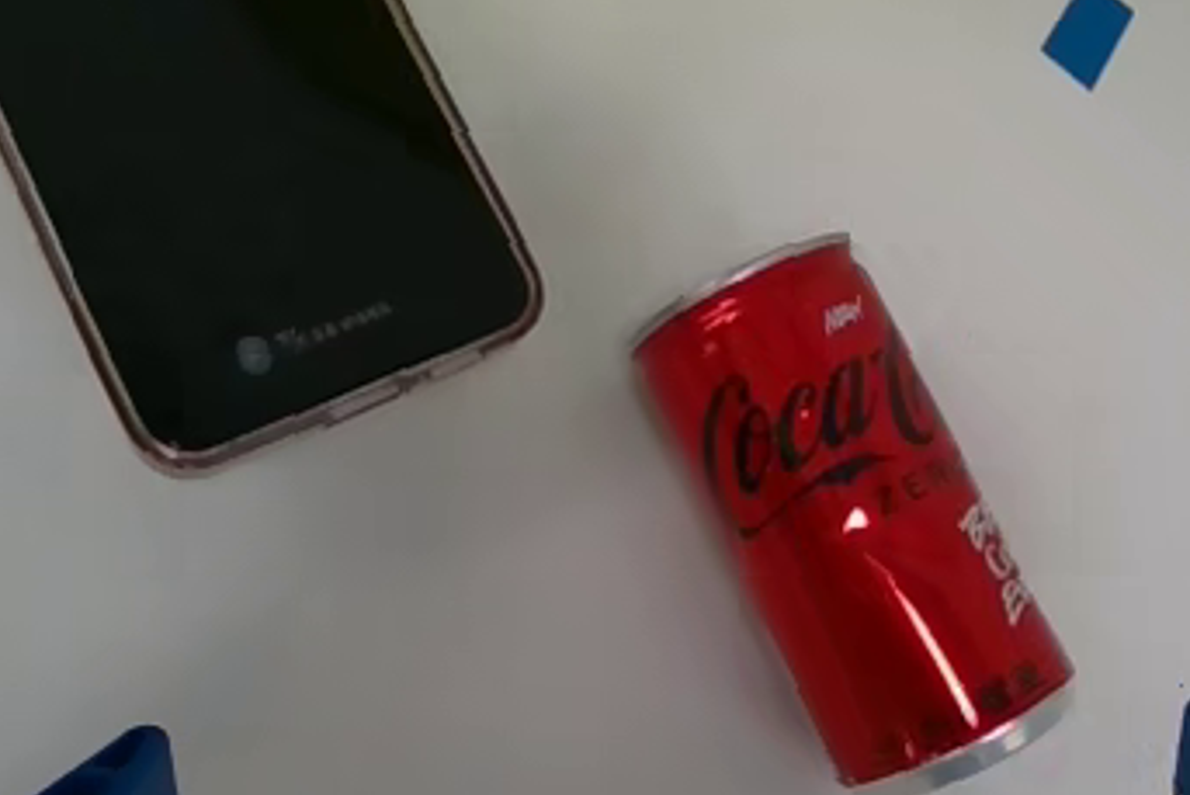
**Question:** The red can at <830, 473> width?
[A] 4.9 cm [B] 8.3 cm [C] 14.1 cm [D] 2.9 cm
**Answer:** A

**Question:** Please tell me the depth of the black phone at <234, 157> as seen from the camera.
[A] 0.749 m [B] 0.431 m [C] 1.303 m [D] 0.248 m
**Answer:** D

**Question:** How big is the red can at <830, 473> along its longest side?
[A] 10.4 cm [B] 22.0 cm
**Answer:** A

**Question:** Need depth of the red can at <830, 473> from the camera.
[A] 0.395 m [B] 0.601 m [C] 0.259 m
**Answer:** C

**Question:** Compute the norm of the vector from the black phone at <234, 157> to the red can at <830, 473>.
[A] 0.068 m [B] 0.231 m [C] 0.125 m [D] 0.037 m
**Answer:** C

